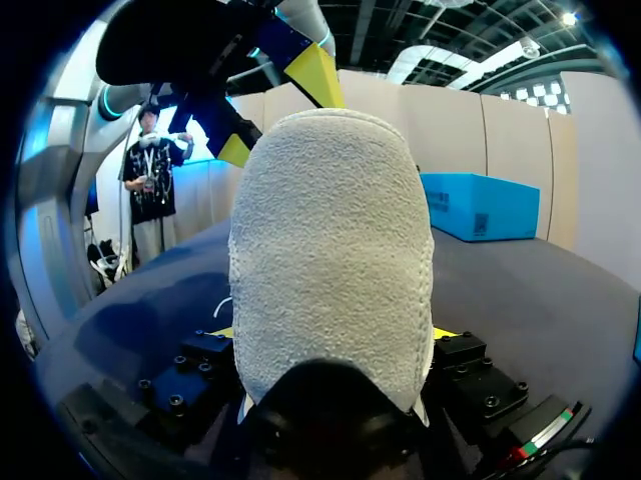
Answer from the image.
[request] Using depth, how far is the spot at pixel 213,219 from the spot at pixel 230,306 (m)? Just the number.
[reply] 1.99
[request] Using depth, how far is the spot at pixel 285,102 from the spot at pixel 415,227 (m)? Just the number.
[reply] 2.03
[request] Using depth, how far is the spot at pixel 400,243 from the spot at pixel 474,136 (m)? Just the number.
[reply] 2.14
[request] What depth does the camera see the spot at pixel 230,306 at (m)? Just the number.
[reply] 0.19
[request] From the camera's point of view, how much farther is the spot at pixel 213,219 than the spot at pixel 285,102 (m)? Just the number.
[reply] 0.26
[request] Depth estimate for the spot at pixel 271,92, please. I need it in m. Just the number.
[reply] 1.58
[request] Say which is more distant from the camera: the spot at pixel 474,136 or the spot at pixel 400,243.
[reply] spot at pixel 474,136
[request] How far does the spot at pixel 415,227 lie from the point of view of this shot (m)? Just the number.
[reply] 0.06
